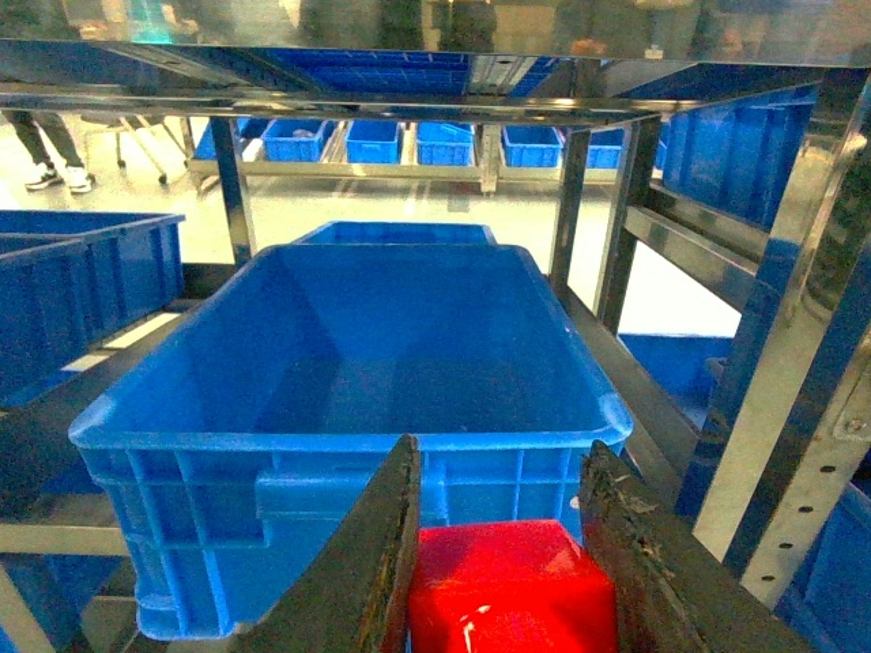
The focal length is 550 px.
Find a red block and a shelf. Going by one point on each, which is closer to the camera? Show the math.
Red block: at (511, 589), depth ≈ 8.0 cm
Shelf: at (768, 395), depth ≈ 38.8 cm
Depths: 8.0 < 38.8
Answer: red block
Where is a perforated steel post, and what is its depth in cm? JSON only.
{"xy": [817, 450], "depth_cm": 45.3}
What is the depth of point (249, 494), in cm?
31.0
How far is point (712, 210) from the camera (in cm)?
80.2
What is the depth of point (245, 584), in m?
0.348
